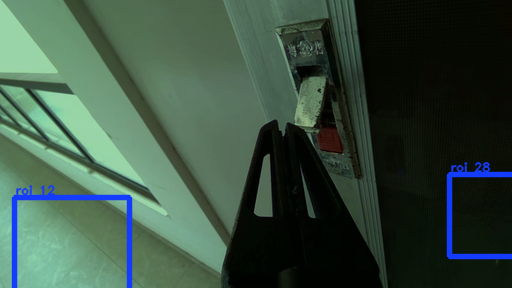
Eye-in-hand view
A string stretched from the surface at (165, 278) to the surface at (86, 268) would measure 27.9 inches.
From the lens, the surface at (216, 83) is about 22.7 inches away.
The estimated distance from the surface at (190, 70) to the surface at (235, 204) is 20.2 inches.
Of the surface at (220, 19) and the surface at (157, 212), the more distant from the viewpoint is the surface at (157, 212).
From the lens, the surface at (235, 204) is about 37.8 inches away.
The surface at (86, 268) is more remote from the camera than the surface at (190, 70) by 60.3 inches.
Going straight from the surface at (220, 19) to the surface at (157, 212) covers 55.8 inches.
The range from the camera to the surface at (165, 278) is 74.4 inches.
